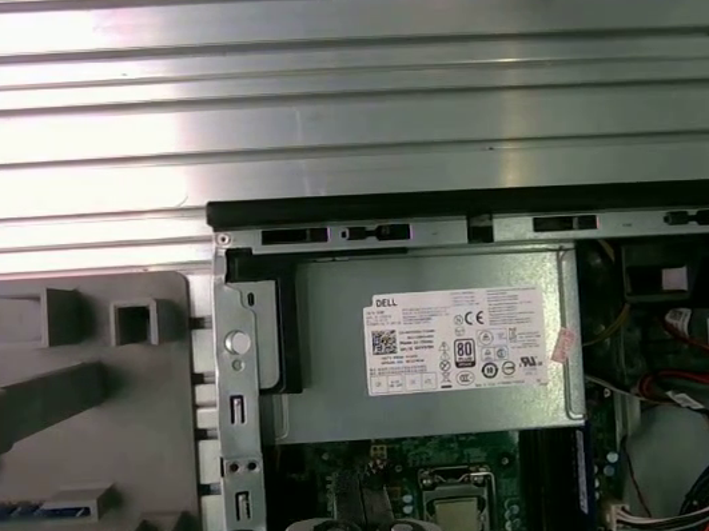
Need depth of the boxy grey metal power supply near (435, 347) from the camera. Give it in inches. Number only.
8.9
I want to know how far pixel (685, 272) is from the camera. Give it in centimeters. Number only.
23.8
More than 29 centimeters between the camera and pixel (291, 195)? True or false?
True.
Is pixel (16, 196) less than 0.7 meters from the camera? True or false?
True.
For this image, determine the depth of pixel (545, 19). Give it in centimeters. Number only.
41.0
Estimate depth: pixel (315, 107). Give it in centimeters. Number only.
39.1
